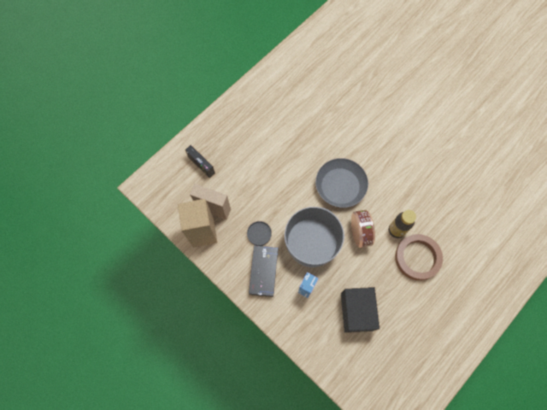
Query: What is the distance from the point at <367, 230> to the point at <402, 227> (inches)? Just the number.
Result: 3
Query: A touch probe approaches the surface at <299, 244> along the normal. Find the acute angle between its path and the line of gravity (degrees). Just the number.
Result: 0
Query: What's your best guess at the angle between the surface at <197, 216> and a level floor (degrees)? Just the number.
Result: 0
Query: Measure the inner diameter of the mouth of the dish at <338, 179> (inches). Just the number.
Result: 5
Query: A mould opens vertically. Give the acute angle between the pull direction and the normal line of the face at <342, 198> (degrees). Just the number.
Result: 1
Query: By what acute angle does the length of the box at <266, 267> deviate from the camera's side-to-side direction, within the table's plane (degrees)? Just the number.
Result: 85
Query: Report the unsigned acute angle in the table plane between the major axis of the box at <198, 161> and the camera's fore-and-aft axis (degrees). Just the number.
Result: 45
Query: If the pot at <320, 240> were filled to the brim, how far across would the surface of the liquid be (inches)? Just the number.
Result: 5
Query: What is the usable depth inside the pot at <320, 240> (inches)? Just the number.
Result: 3
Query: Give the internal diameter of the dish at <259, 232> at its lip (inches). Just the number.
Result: 2
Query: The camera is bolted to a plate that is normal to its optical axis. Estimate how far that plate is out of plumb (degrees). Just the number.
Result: 71
